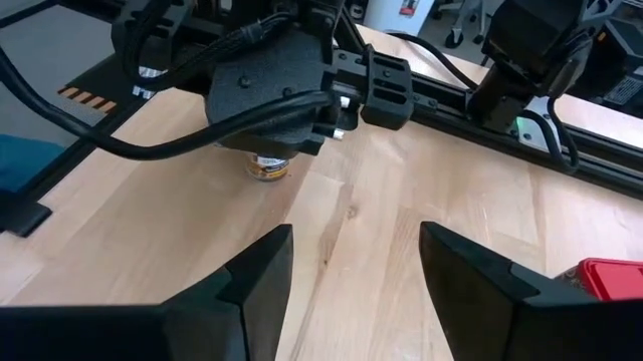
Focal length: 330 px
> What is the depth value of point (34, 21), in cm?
165.2
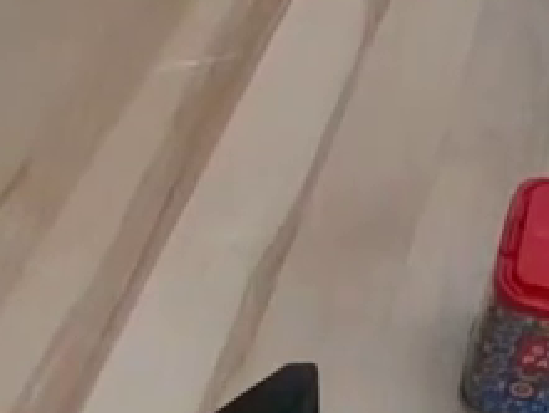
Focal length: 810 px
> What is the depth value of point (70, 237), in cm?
33.3
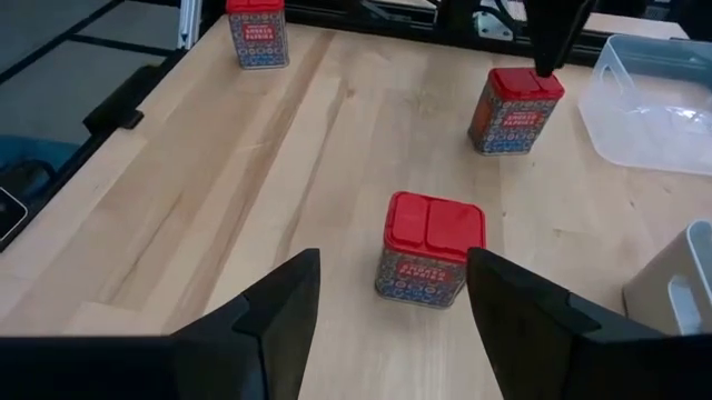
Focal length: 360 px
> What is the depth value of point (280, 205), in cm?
34.1
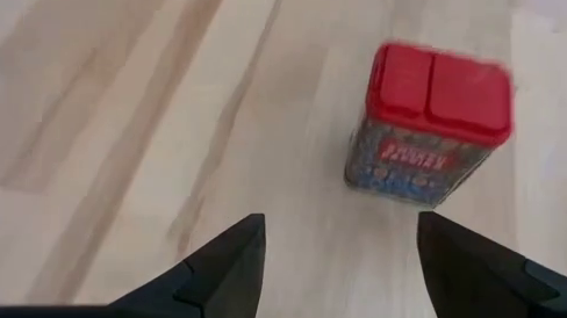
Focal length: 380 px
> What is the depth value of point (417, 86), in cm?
16.6
